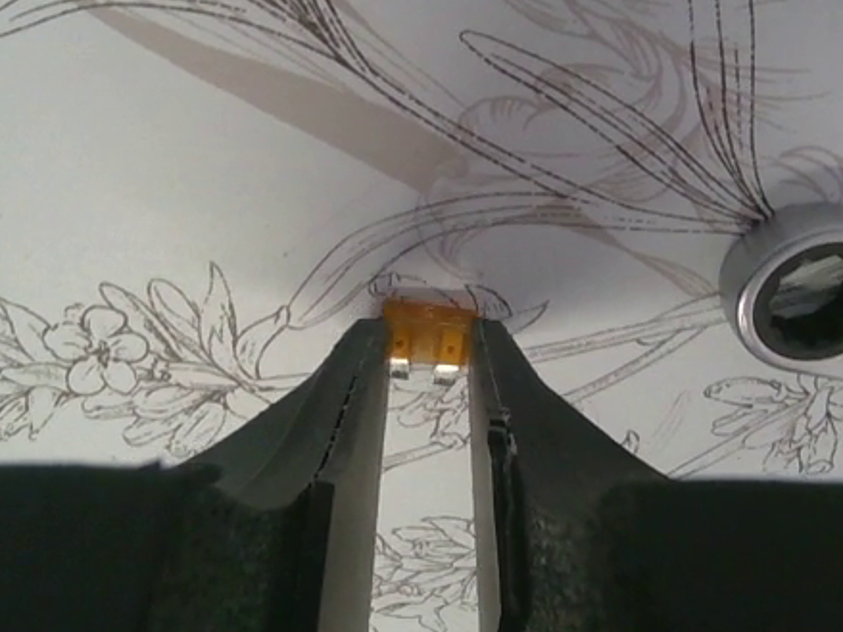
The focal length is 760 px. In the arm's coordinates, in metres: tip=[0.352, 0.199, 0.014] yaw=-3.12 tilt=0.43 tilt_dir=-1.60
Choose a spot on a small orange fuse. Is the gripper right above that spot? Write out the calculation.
Small orange fuse: at (427, 333)
Where the gripper would land: (407, 334)
Gap right in the picture ≈ 0.004 m
Gap up in the picture ≈ 0.001 m
Picture right, in the arm's axes = (cos(yaw), sin(yaw)) = (cos(-3.12), sin(-3.12)) = (-1.000, -0.022)
Picture up, in the arm's axes = (-sin(yaw), cos(yaw)) = (0.022, -1.000)
Move = gap right × picture right + gap up × picture up = 0.004 × (-1.000, -0.022) + 0.001 × (0.022, -1.000) = (-0.004, -0.001) m
New position = tip + move = (0.352, 0.199) + (-0.004, -0.001) = (0.348, 0.198) m
Distance to move = √((-0.004)² + (-0.001)²) = 0.004 m
Lined up (within 0.02 m)? 0.004 < 0.02, so yes
